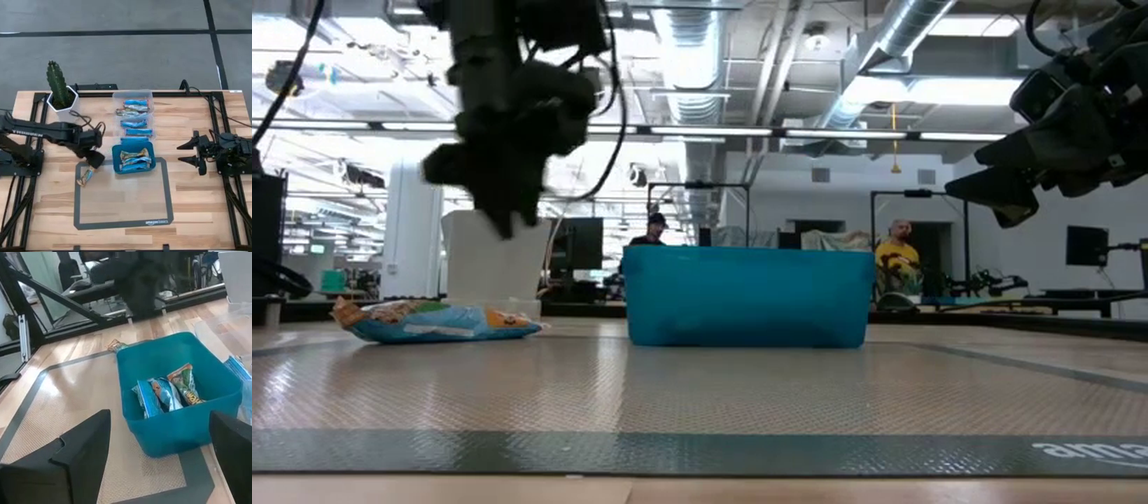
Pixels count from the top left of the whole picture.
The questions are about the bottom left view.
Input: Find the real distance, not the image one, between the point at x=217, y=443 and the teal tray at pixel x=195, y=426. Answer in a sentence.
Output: Measured point to point, the point at x=217, y=443 and the teal tray at pixel x=195, y=426 are 14.1 centimeters apart.
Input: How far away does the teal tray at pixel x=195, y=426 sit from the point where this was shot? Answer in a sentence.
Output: The camera sees the teal tray at pixel x=195, y=426 at a depth of 23.1 centimeters.
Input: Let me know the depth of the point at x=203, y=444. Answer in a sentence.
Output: The z-distance from the camera to the point at x=203, y=444 is 25.2 centimeters.
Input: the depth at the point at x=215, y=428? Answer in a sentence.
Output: From the viewpoint of this photo, the point at x=215, y=428 is 9.9 centimeters away.
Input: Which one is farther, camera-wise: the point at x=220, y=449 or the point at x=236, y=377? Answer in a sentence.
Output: Of the point at x=220, y=449 and the point at x=236, y=377, the more remote from the camera is the point at x=236, y=377.
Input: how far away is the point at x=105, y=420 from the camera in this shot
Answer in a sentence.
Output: The depth at the point at x=105, y=420 is 9.4 centimeters.
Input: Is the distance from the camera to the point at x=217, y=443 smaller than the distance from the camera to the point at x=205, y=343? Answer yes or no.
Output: Yes
